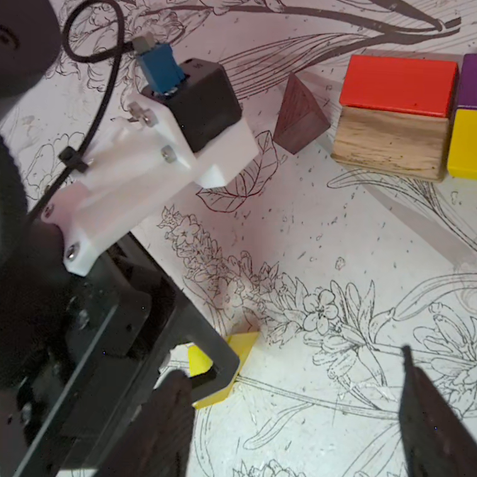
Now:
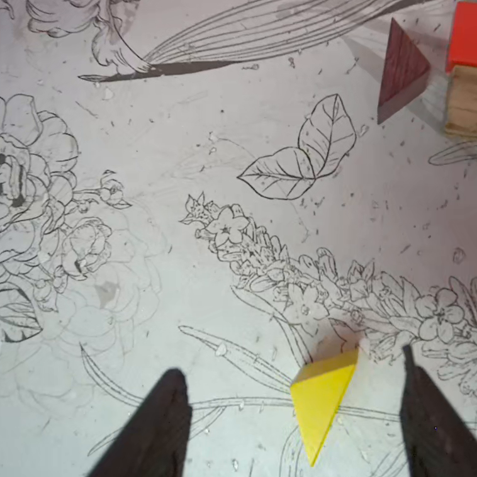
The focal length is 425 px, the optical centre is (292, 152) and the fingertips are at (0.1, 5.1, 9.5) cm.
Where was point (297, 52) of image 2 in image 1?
[246, 98]
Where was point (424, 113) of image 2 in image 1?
[328, 145]
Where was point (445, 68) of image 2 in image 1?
[340, 108]
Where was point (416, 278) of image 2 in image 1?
[306, 279]
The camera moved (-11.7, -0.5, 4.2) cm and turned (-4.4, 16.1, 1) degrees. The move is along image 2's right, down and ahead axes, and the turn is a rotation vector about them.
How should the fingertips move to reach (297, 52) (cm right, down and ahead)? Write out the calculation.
Match in image 1: (246, 98)
Lens distortion: small
Without the rotation = (246, 98) rotated by (4.4, -16.1, -1) degrees = (115, 61)
Shift in x = 115 - 297 = -182 px
Pixels from centre = 115 - 292 = -177 px
Depth = (focal length * move right - pixels from centre * move ahead) / shift = (425 * (-11.7) - (-177) * 4.2) / (-182) = (-4972.5 - (-743.4)) / (-182) = -4229.1 / (-182) = 23.2 cm
Right of the camera: about 0.3 cm
Down from the camera: about -5.1 cm
From the fingertips = (right, down, depth) - fingertips = (0.3, -5.1, 23.2) - (0.1, 5.1, 9.5) = (0.2, -10.2, 13.7) cm
Between the fingers? no
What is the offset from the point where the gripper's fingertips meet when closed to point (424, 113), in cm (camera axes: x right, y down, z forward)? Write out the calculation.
Match in image 1: (328, 145)
Lens distortion: small
Without the rotation = (328, 145) rotated by (4.4, -16.1, -1) degrees = (207, 112)
Shift in x = 207 - 424 = -217 px
Pixels from centre = 207 - 292 = -85 px
Depth = (focal length * move right - pixels from centre * move ahead) / shift = (425 * (-11.7) - (-85) * 4.2) / (-217) = (-4972.5 - (-357)) / (-217) = -4615.5 / (-217) = 21.3 cm
Right of the camera = (x - centre x) * depth / focal length = (424 - 292) * 21.3 / 425 = 6.6 cm
Down from the camera = (y - centre y) * depth / focal length = (113 - 152) * 21.3 / 425 = -2.0 cm
From the fingertips = (right, down, depth) - fingertips = (6.6, -2.0, 21.3) - (0.1, 5.1, 9.5) = (6.5, -7.1, 11.8) cm
Between the fingers? no
